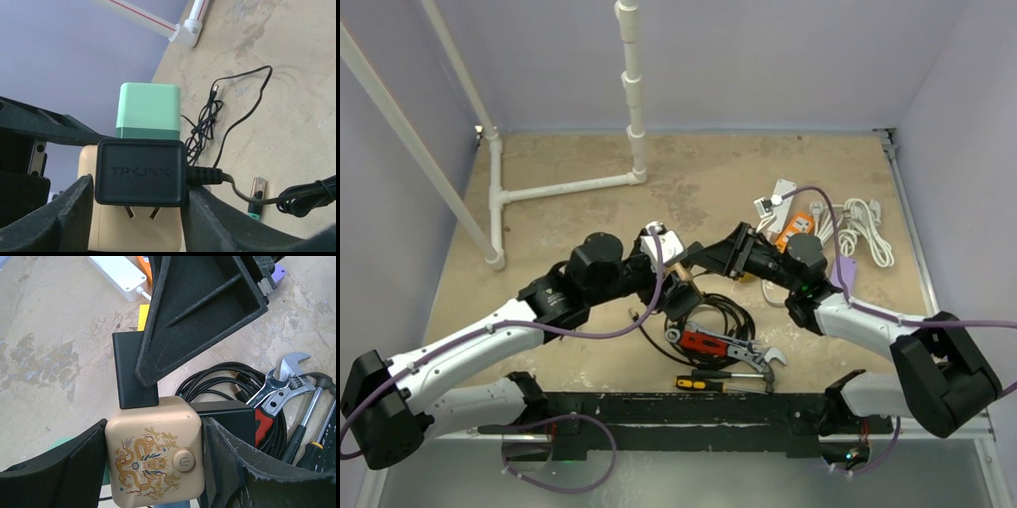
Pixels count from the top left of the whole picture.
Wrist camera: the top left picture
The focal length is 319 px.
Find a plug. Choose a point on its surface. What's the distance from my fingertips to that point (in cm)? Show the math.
Where the fingertips would meet: at (136, 182), depth ≈ 14.8 cm
Plug: at (140, 173), depth ≈ 12.0 cm
Forward = object depth - fingertip depth = 12.0 - 14.8 = -2.8 cm
Right of the fingertips ≈ 0.2 cm
Down from the fingertips ≈ -0.8 cm
Distance = sqrt(forward^2 + right^2 + down^2) = sqrt((-2.8)^2 + 0.2^2 + (-0.8)^2) = 2.9 cm
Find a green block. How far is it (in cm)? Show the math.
Position in the image: (148, 107)
Edges: (117, 109), (179, 112)
Size in the image = sqrt((179 - 117)^2 + (112 - 109)^2) = 62 px
Real size ≈ 3.9 cm
Distance = focal length * real size / size in the image = 319 * 3.9 / 62 = 20.1 cm
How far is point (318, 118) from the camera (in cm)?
30.4
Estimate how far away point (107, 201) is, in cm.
11.9
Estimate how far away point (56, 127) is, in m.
0.185
